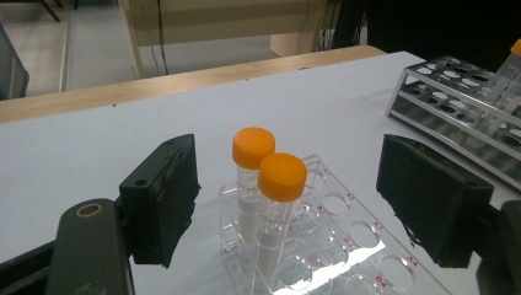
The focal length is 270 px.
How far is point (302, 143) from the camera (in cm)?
32.2
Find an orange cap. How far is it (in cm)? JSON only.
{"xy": [283, 173], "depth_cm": 11.3}
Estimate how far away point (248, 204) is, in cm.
15.0
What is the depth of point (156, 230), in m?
0.069
